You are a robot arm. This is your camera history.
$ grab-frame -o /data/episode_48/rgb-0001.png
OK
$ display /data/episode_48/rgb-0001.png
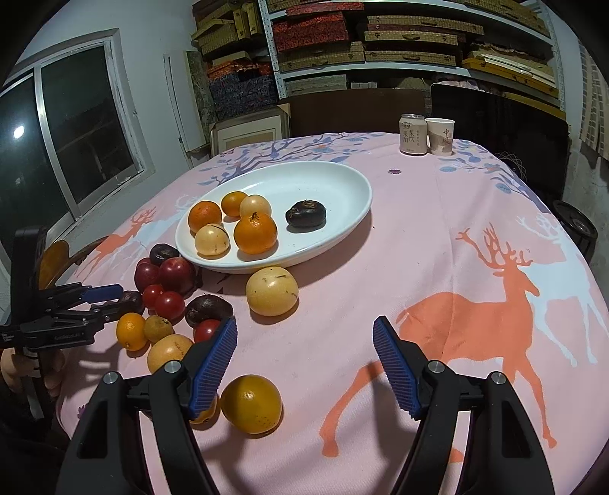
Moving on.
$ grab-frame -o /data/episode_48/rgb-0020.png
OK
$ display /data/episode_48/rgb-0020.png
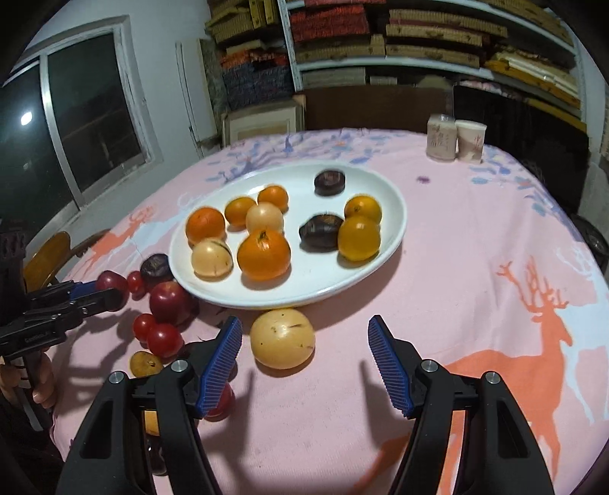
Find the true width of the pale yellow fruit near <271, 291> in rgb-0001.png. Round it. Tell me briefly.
Something like 0.04 metres.

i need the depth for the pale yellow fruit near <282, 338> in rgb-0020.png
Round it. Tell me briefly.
I'd say 0.13 metres.

